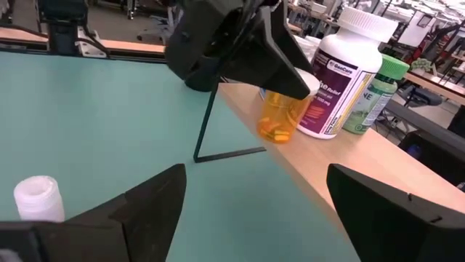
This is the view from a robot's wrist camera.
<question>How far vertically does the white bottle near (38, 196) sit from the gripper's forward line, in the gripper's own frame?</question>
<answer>down 0.072 meters</answer>
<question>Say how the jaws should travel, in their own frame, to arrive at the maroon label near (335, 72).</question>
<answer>right 0.092 meters, up 0.029 meters, forward 0.146 meters</answer>
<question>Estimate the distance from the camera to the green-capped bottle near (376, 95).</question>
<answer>0.276 meters</answer>
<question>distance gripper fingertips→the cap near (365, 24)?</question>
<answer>0.196 meters</answer>
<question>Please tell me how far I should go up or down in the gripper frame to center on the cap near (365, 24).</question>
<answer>up 0.074 meters</answer>
